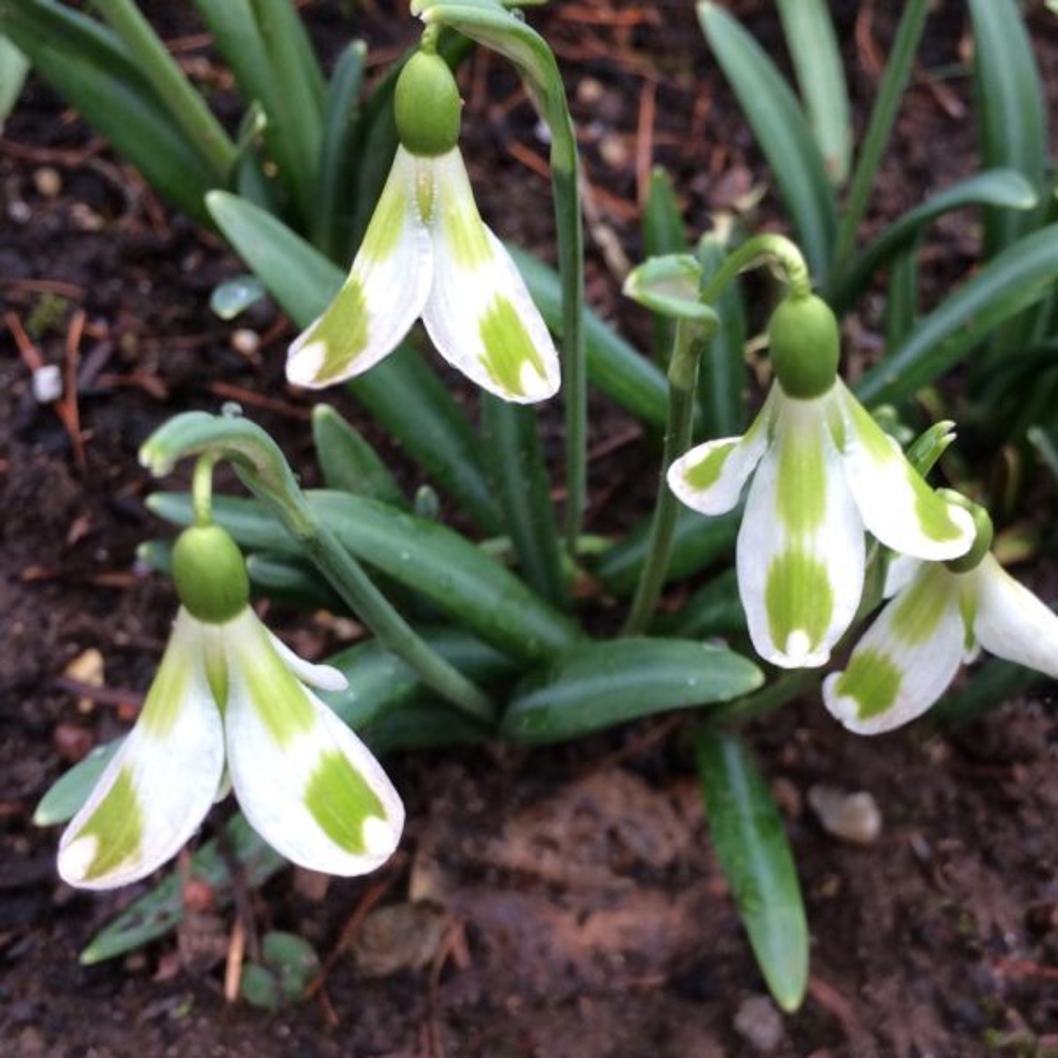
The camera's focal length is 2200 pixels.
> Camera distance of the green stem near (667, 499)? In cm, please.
23 cm
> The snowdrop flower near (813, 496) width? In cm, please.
3 cm
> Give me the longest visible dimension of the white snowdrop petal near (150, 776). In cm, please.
2 cm
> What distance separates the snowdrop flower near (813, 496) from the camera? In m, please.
0.19 m
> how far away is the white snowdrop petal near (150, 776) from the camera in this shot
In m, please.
0.19 m
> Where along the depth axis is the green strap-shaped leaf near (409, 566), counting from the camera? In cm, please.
25 cm
